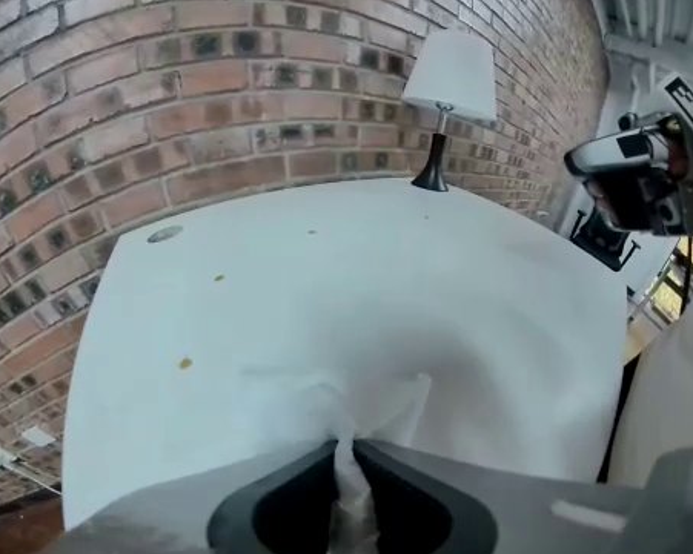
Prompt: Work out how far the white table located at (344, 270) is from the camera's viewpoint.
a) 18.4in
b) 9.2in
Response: b) 9.2in

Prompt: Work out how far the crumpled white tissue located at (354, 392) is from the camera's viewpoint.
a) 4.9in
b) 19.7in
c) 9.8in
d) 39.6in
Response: a) 4.9in

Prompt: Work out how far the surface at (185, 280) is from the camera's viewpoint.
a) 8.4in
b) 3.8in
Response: a) 8.4in

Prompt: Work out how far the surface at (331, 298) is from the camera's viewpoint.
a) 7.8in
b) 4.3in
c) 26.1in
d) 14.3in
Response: a) 7.8in

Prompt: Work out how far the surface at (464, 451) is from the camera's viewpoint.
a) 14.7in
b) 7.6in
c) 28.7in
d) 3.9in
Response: d) 3.9in

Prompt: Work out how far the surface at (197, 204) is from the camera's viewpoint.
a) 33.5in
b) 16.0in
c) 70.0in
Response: b) 16.0in

